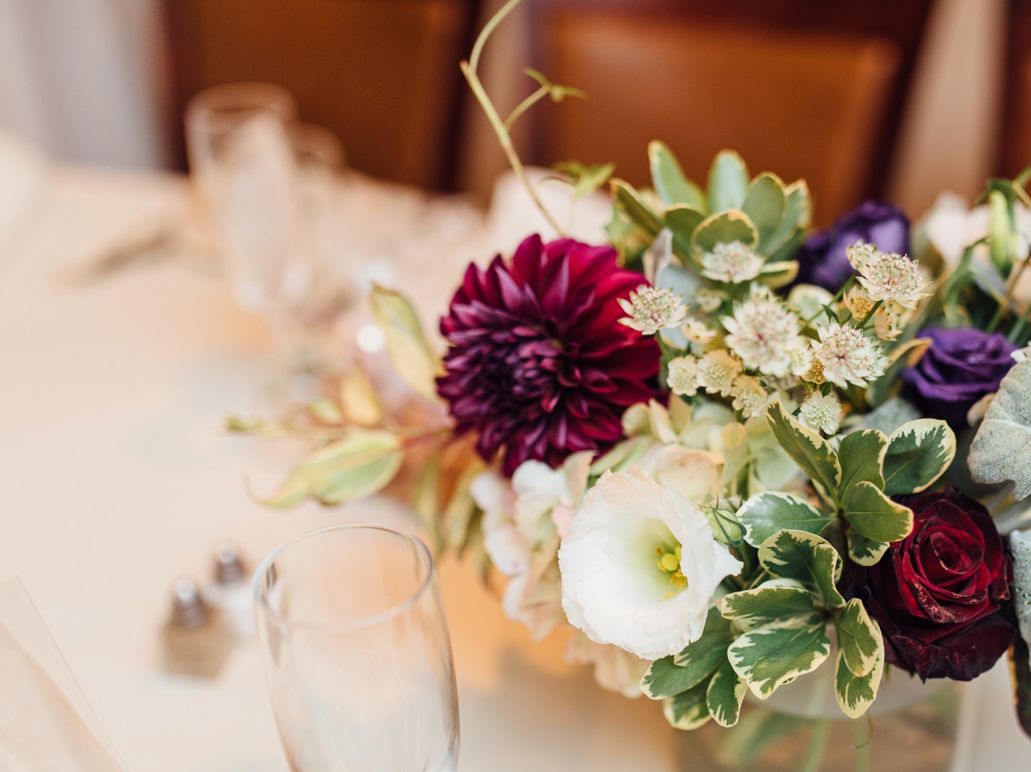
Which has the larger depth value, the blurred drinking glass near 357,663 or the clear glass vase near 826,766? the clear glass vase
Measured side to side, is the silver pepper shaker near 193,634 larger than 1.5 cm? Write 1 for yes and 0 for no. 1
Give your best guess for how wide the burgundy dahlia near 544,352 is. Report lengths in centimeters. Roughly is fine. roughly 10 cm
